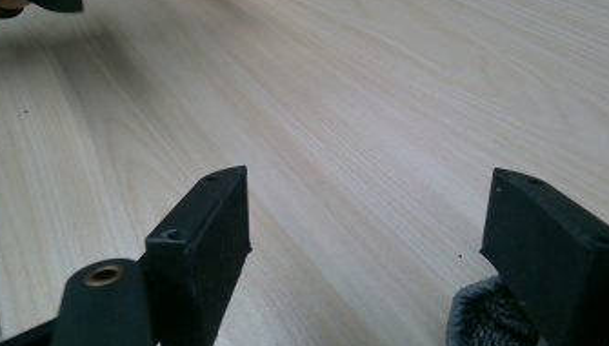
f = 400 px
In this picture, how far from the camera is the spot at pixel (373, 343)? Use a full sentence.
The z-distance from the camera to the spot at pixel (373, 343) is 13.0 centimetres.

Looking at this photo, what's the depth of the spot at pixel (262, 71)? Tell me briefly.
The spot at pixel (262, 71) sits 23.2 centimetres from the camera.

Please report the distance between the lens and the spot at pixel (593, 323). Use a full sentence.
The spot at pixel (593, 323) appears at a camera distance of 6.6 centimetres.

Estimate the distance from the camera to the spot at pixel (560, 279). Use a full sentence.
In this image, the depth of the spot at pixel (560, 279) is roughly 6.9 centimetres.

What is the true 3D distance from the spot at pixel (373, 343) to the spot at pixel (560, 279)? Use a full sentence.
Between the spot at pixel (373, 343) and the spot at pixel (560, 279), the distance is 7.5 centimetres.

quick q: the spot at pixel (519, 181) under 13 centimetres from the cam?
yes

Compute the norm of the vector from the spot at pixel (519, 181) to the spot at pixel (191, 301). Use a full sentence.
The distance of the spot at pixel (519, 181) from the spot at pixel (191, 301) is about 7.2 centimetres.

